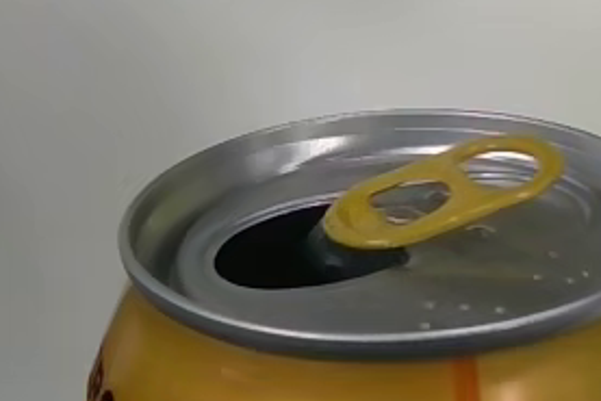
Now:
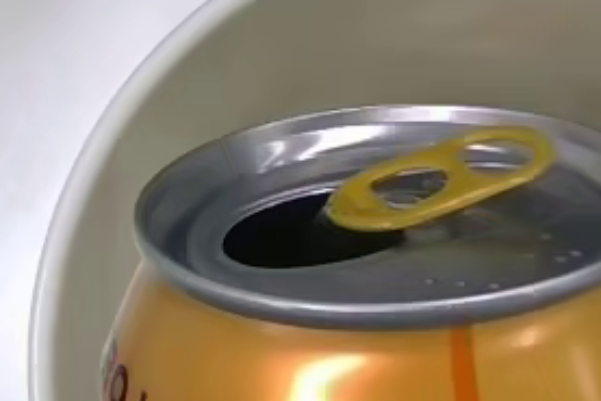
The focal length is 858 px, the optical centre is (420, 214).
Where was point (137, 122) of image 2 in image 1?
out of view
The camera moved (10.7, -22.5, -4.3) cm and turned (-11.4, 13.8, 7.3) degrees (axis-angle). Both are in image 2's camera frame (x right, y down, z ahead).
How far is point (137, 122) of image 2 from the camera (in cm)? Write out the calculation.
Same point in image 1: out of view, so can't triangulate
Estimated depth ≈ 20.1 cm
